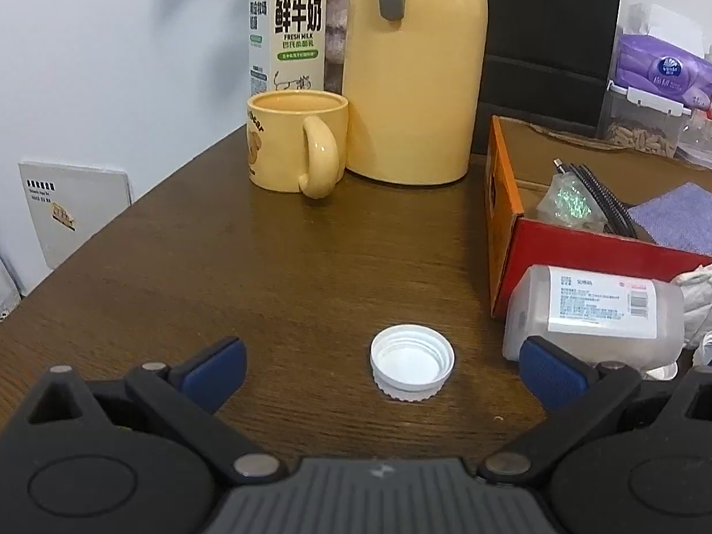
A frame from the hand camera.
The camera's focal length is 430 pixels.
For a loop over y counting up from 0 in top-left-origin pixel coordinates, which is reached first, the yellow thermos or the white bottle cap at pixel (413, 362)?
The yellow thermos

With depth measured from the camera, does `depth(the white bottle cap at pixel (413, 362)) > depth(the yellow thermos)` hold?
No

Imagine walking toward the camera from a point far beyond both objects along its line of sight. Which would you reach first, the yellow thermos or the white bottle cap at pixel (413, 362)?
The yellow thermos

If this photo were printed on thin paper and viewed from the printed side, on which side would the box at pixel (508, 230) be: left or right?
Right

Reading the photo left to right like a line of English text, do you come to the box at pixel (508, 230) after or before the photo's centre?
After

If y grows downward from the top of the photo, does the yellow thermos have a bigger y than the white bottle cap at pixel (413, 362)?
No

